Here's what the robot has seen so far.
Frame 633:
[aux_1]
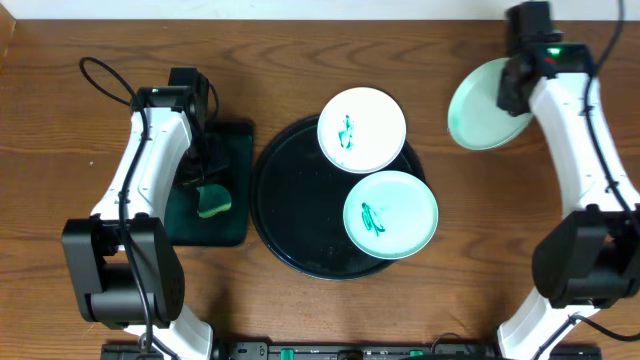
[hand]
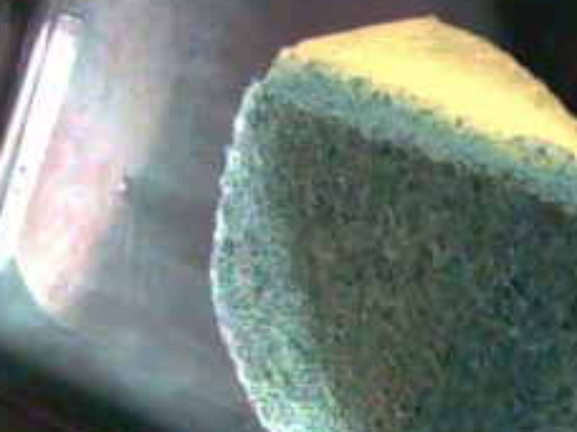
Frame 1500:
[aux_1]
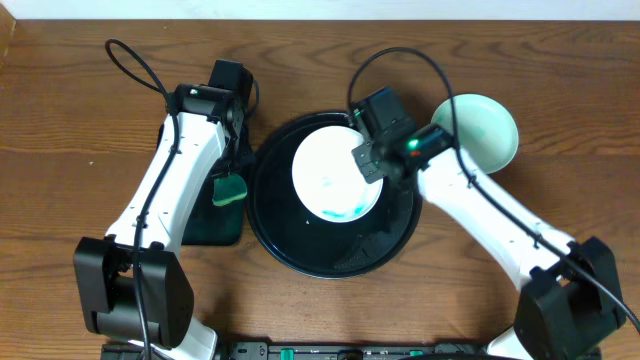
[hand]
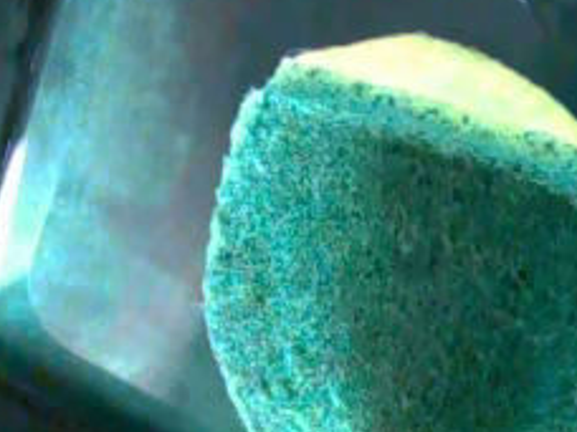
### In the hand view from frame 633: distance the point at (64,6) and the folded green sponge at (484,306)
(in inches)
About 5.3 inches, straight-line.

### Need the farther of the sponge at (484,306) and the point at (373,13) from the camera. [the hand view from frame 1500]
The point at (373,13) is more distant.

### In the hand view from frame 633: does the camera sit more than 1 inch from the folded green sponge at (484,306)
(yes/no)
Yes.

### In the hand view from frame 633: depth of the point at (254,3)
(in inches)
Maybe 6.7 inches.

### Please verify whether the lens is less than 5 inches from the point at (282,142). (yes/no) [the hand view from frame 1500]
Yes.

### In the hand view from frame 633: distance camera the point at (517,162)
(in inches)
Somewhere near 2.8 inches.

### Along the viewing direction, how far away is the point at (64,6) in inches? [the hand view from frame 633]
The point at (64,6) sits about 7.1 inches away.

